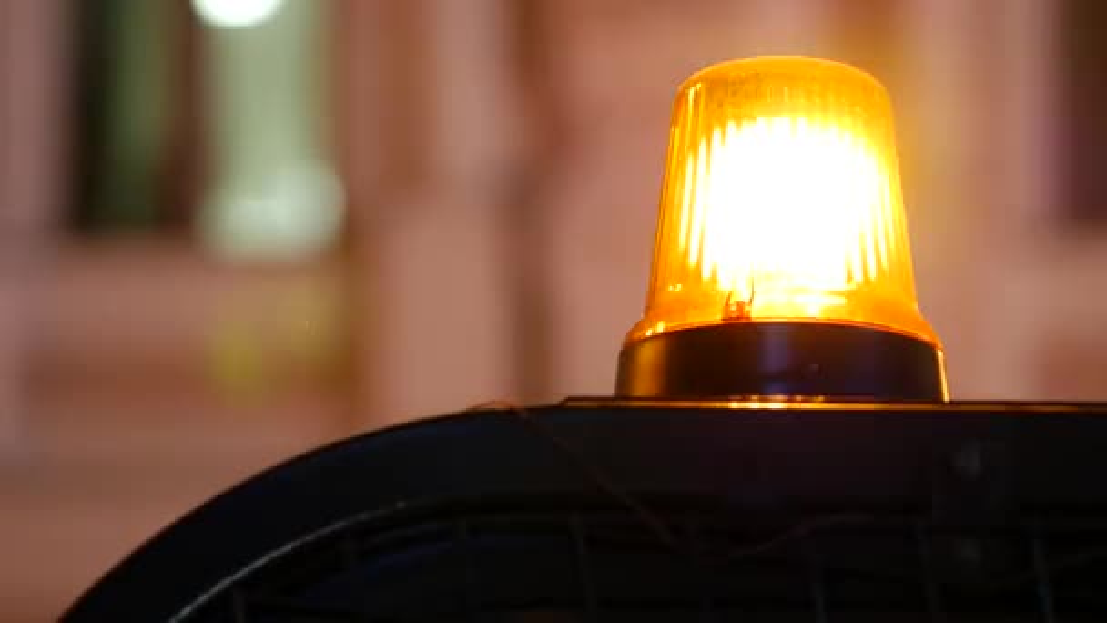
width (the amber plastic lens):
129 millimeters
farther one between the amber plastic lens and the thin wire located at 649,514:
The amber plastic lens
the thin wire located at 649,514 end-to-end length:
160 millimeters
